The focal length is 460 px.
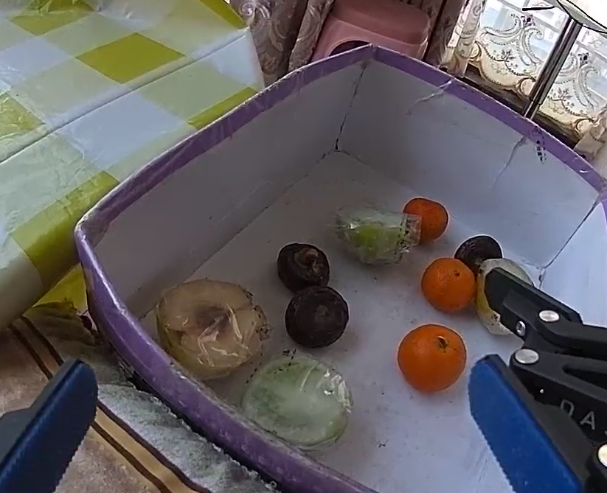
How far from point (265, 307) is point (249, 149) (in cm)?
10.5

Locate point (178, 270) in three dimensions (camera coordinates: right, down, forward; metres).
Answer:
(-0.080, 0.015, 0.283)

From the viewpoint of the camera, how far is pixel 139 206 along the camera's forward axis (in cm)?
20.4

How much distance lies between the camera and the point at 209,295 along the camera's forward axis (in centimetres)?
26.2

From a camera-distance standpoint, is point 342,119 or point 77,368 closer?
point 77,368

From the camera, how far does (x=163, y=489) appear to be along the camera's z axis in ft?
0.424

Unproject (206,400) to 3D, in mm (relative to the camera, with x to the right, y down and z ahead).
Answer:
(-31, 50, 139)

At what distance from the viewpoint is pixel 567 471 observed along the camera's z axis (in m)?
0.063

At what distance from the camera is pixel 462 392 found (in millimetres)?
292

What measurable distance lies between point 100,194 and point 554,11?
72.44 inches

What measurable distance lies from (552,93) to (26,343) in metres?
1.938

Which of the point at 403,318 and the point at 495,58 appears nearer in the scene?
the point at 403,318

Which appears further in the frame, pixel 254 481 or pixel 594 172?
pixel 594 172

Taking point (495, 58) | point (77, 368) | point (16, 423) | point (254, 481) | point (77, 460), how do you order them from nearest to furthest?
point (16, 423), point (77, 368), point (77, 460), point (254, 481), point (495, 58)

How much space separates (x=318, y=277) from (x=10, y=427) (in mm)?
245

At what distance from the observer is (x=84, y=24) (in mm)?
296

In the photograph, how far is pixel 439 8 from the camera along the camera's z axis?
4.438 ft

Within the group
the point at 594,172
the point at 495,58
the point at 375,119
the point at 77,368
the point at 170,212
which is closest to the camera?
the point at 77,368

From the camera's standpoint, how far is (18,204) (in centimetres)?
17.7

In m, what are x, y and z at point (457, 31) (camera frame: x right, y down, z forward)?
(0.593, -0.812, 1.520)

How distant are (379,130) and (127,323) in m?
0.318

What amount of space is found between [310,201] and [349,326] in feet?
0.391

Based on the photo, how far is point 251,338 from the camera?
25.3 centimetres
